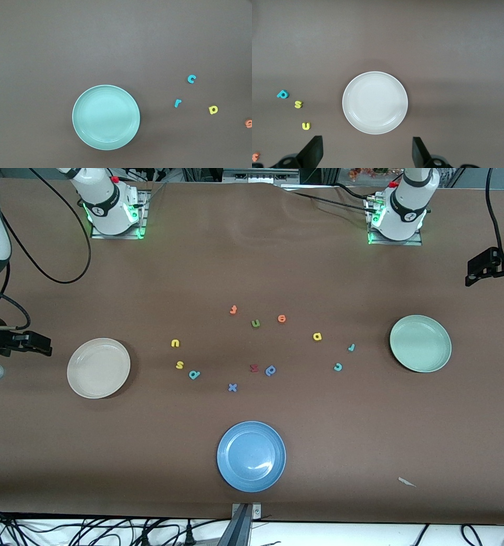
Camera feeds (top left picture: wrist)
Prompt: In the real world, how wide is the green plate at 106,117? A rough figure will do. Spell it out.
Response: One hundred ninety-nine millimetres

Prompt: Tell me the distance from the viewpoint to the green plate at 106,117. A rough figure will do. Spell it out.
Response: Five hundred eighty-eight millimetres

